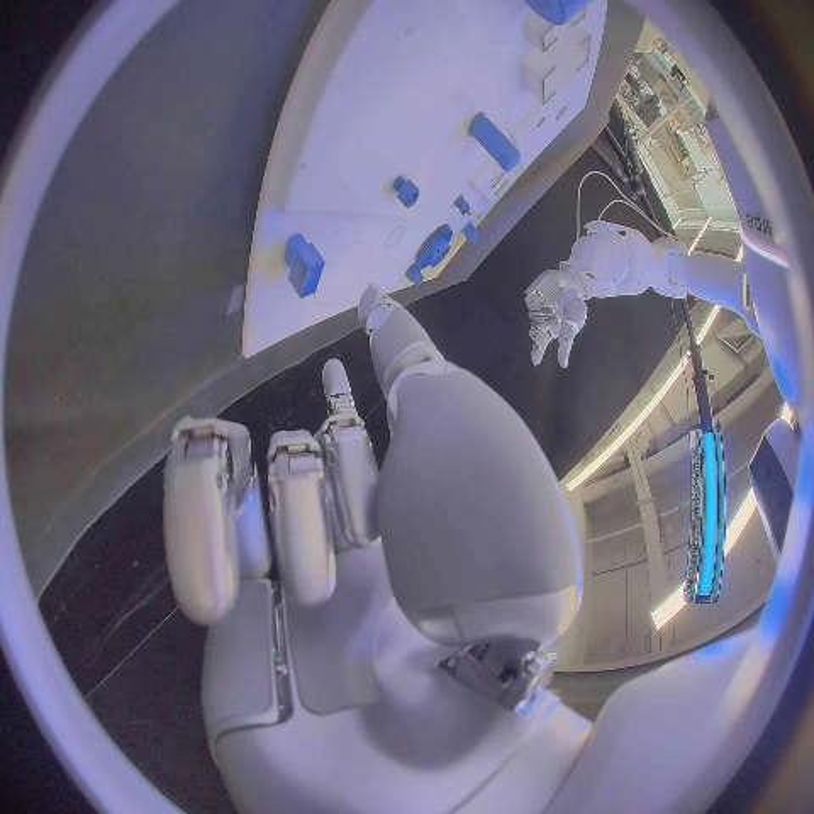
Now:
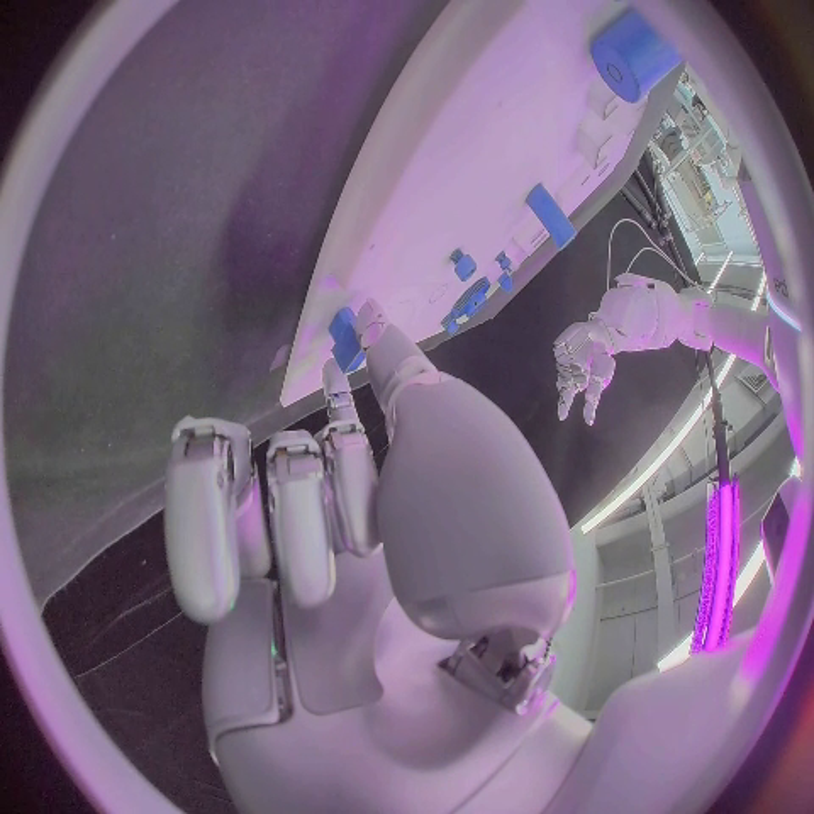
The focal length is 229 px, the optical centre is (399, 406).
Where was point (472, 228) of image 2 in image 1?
[412, 154]
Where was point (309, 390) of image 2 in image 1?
[270, 341]
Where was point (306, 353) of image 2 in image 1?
[260, 294]
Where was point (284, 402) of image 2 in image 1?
[246, 354]
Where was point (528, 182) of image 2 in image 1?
[467, 110]
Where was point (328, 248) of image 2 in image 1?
[268, 179]
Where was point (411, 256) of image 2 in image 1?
[348, 180]
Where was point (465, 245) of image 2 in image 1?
[407, 172]
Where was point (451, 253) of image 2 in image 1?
[394, 181]
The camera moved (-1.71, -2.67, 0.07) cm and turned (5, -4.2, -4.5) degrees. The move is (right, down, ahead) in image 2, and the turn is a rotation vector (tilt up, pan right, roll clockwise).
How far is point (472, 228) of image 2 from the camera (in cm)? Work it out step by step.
In image 1: (412, 154)
Lens distortion: too large to triangulate
Depth ≈ 11.1 cm
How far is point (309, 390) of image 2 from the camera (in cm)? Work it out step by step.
In image 1: (270, 341)
Lens distortion: too large to triangulate
Depth ≈ 18.7 cm
